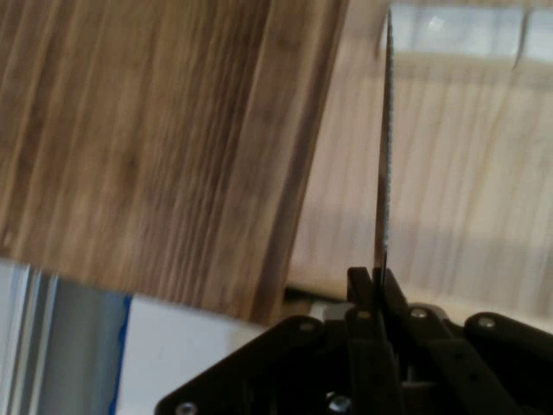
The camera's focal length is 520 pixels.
If you stretched a string from the open drawer at (x=467, y=173) straight to the point at (x=422, y=399), how long would it be, in mm?
343

What's the distance between the point at (x=264, y=146) and the point at (x=337, y=100), in mm?
133

Depth estimate for the open drawer at (x=467, y=173), please. Use mm.
418

Looking at this photo, what's the depth of the point at (x=353, y=355), in mm?
111

What distance separates the point at (x=422, y=399) from the camera, in mm?
105

how far away is the point at (x=240, y=235) from the camera in this shot
Use mm.
341

Which has the larger distance to the camera, the point at (x=264, y=146) or the point at (x=428, y=290)?
point at (x=428, y=290)

How far is the point at (x=160, y=178) from me, looking through this camera, in mm?
360

